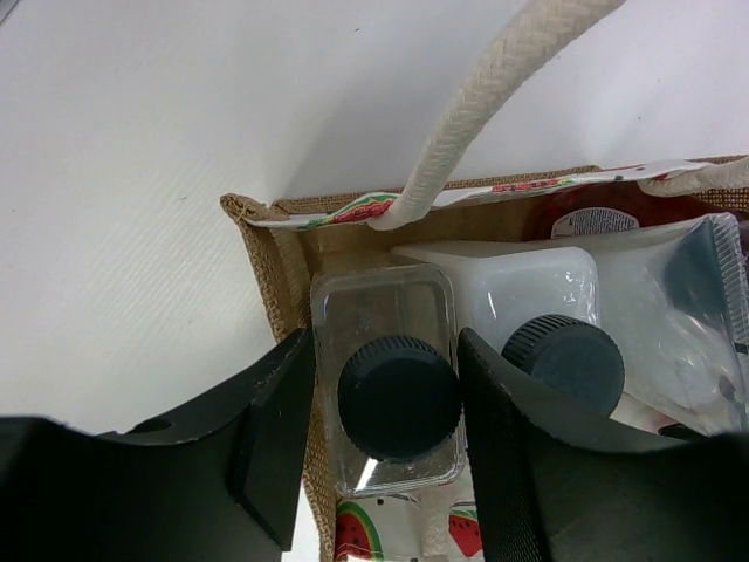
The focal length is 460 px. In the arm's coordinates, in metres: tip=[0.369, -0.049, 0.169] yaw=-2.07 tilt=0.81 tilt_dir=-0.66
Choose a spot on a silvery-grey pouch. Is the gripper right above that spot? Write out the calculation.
Silvery-grey pouch: pixel (679, 294)
Going straight down, the gripper lands at: (383, 340)
Offset right in the picture ≈ 0.081 m
Offset up in the picture ≈ 0.017 m
Picture right, in the arm's axes = (cos(yaw), sin(yaw)) = (cos(-2.07), sin(-2.07)) = (-0.479, -0.878)
Picture up, in the arm's axes = (-sin(yaw), cos(yaw)) = (0.878, -0.479)
Move = offset right × picture right + offset up × picture up = 0.081 × (-0.479, -0.878) + 0.017 × (0.878, -0.479) = (-0.024, -0.079) m
New position = tip + move = (0.369, -0.049) + (-0.024, -0.079) = (0.345, -0.128) m
Distance to move = √((-0.024)² + (-0.079)²) = 0.083 m
Lined up (within 0.02 m)? 0.083 ≥ 0.02, so no
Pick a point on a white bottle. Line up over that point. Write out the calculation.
White bottle: pixel (561, 360)
Going straight down, the gripper lands at: (383, 340)
Offset right in the picture ≈ 0.047 m
Offset up in the picture ≈ -0.001 m
Picture right, in the arm's axes = (cos(yaw), sin(yaw)) = (cos(-2.07), sin(-2.07)) = (-0.479, -0.878)
Picture up, in the arm's axes = (-sin(yaw), cos(yaw)) = (0.878, -0.479)
Move = offset right × picture right + offset up × picture up = 0.047 × (-0.479, -0.878) + (-0.001) × (0.878, -0.479) = (-0.023, -0.041) m
New position = tip + move = (0.369, -0.049) + (-0.023, -0.041) = (0.346, -0.090) m
Distance to move = √((-0.023)² + (-0.041)²) = 0.047 m
Lined up before the move (within 0.02 m)? 0.047 ≥ 0.02, so no
